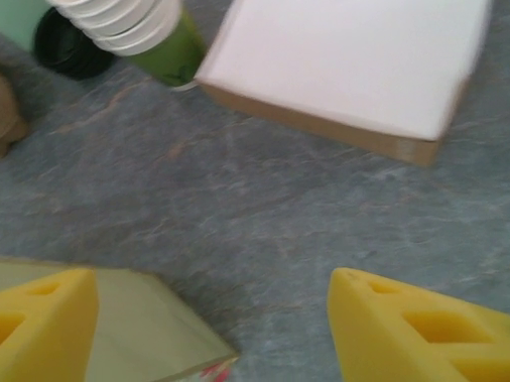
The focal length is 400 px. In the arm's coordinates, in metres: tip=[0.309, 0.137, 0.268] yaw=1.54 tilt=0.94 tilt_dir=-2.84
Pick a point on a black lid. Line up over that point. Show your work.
Black lid: at (71, 50)
Going straight down, the gripper lands at: (345, 303)
Error right in the picture ≈ -0.272 m
Error up in the picture ≈ 0.282 m
Picture right, in the arm's axes = (cos(yaw), sin(yaw)) = (cos(1.54), sin(1.54)) = (0.031, 1.000)
Picture up, in the arm's axes = (-sin(yaw), cos(yaw)) = (-1.000, 0.031)
Move = error right · picture right + error up · picture up = -0.272 · (0.031, 1.000) + 0.282 · (-1.000, 0.031) = (-0.290, -0.263) m
Goal = tip + move = (0.309, 0.137) + (-0.290, -0.263) = (0.019, -0.126) m
Distance to move = √((-0.290)² + (-0.263)²) = 0.391 m
Lined up before the move (within 0.02 m)? 0.391 ≥ 0.02, so no
